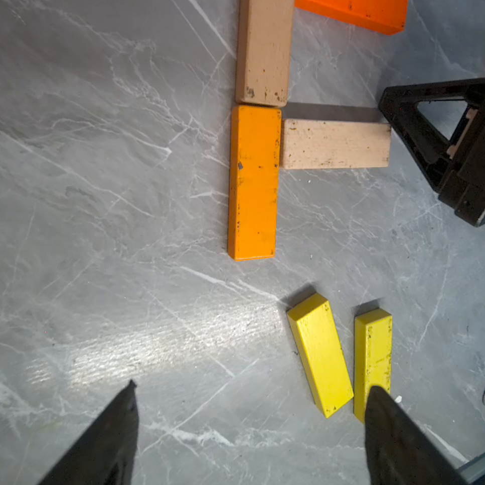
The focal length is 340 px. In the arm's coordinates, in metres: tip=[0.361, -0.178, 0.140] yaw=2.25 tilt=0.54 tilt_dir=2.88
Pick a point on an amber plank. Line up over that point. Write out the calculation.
Amber plank: pixel (252, 178)
Spot straight below the gripper: (166, 274)
Error right in the image ≈ 0.051 m
Error up in the image ≈ 0.053 m
Image right, in the arm's axes = (cos(yaw), sin(yaw)) = (cos(2.25), sin(2.25)) = (-0.628, 0.778)
Image up, in the arm's axes = (-sin(yaw), cos(yaw)) = (-0.778, -0.628)
Move = error right × image right + error up × image up = 0.051 × (-0.628, 0.778) + 0.053 × (-0.778, -0.628) = (-0.073, 0.006) m
New position = tip + move = (0.361, -0.178) + (-0.073, 0.006) = (0.288, -0.172) m
Length of the move = √((-0.073)² + 0.006²) = 0.073 m
Lined up before the move (within 0.02 m)? 0.073 ≥ 0.02, so no
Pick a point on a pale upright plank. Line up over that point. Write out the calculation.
Pale upright plank: pixel (265, 12)
Spot straight below the gripper: (166, 274)
Error right in the image ≈ 0.059 m
Error up in the image ≈ 0.140 m
Image right, in the arm's axes = (cos(yaw), sin(yaw)) = (cos(2.25), sin(2.25)) = (-0.628, 0.778)
Image up, in the arm's axes = (-sin(yaw), cos(yaw)) = (-0.778, -0.628)
Move = error right × image right + error up × image up = 0.059 × (-0.628, 0.778) + 0.140 × (-0.778, -0.628) = (-0.146, -0.042) m
New position = tip + move = (0.361, -0.178) + (-0.146, -0.042) = (0.215, -0.220) m
Length of the move = √((-0.146)² + (-0.042)²) = 0.152 m
Lined up before the move (within 0.02 m)? 0.152 ≥ 0.02, so no
